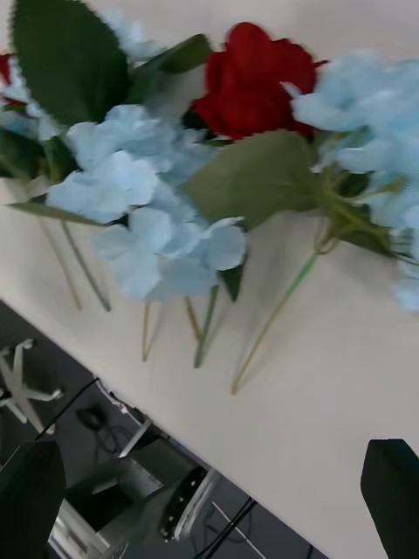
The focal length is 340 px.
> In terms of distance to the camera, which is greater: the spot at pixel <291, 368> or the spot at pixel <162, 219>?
the spot at pixel <291, 368>
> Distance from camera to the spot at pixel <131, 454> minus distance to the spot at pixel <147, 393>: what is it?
20 centimeters
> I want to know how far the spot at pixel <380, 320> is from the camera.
26 centimeters
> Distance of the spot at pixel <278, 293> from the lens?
31 centimeters
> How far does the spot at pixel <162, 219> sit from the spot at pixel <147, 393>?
30 centimeters
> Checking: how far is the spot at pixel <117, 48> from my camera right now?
28 centimeters
